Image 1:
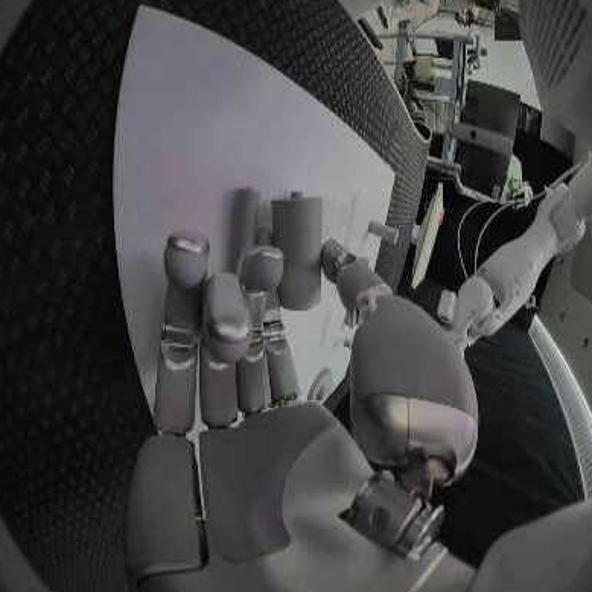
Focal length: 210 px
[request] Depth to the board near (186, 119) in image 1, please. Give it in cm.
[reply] 7.9
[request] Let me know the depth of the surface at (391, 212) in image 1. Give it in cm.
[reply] 37.1
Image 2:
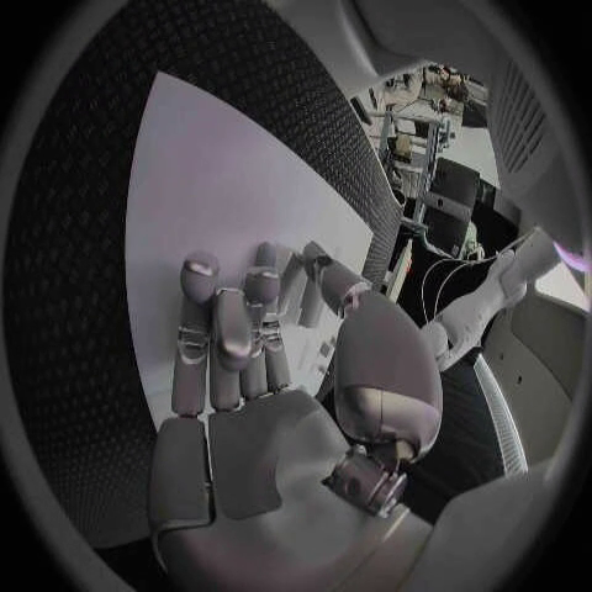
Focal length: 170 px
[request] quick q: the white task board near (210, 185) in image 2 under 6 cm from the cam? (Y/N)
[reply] N
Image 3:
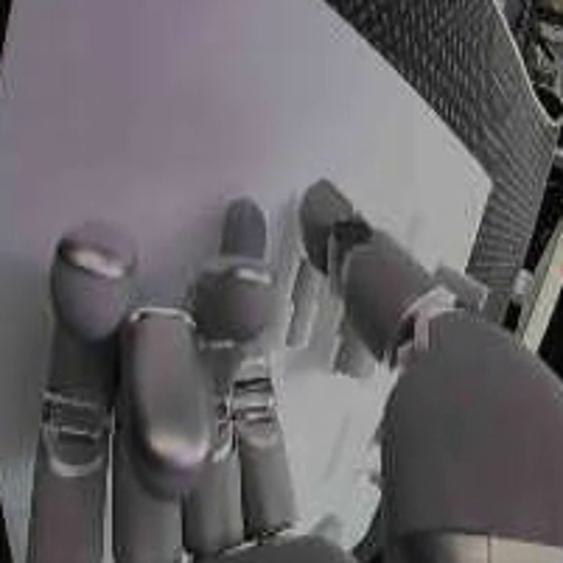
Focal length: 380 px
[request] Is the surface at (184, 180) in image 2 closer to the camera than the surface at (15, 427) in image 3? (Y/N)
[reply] Y
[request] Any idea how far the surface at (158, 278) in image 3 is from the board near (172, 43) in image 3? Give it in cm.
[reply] 6.2
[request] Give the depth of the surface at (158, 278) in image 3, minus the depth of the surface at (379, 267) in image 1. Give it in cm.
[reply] -28.2
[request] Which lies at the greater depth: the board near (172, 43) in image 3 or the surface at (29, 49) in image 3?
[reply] board near (172, 43) in image 3
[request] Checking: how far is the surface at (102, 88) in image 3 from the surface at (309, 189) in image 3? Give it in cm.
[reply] 8.8
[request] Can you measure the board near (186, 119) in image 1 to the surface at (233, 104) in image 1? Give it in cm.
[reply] 2.9
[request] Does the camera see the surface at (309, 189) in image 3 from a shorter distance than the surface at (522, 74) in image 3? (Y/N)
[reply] Y
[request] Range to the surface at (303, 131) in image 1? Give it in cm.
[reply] 13.6
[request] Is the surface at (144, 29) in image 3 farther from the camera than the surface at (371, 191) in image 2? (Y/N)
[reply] N
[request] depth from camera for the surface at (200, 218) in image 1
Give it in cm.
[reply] 10.5
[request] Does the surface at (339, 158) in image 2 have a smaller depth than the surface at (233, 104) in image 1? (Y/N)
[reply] N
